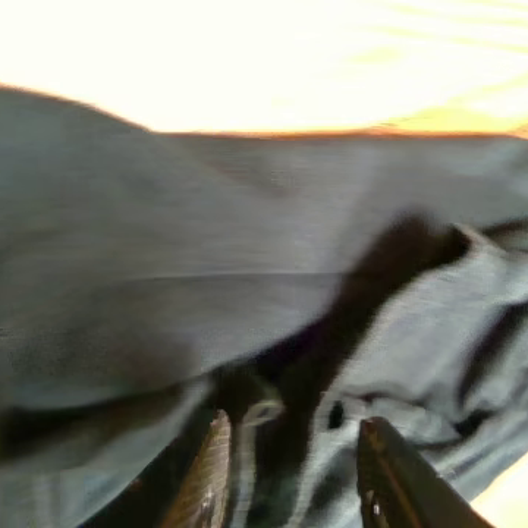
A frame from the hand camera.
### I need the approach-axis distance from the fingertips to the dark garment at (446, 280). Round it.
8 centimeters.

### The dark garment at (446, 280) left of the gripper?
No.

